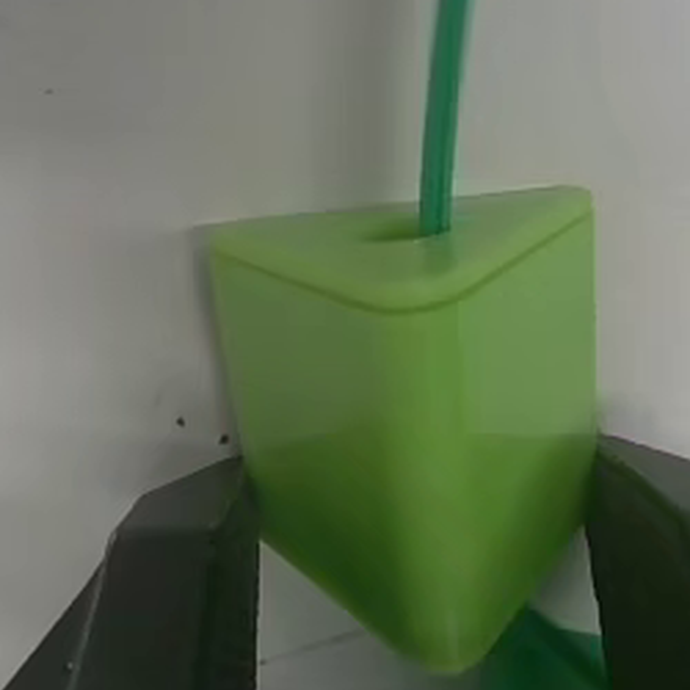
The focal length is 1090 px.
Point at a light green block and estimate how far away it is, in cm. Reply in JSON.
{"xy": [409, 373], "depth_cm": 7.4}
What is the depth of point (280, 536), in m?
0.09
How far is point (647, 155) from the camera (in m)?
0.09
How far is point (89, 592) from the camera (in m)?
0.07
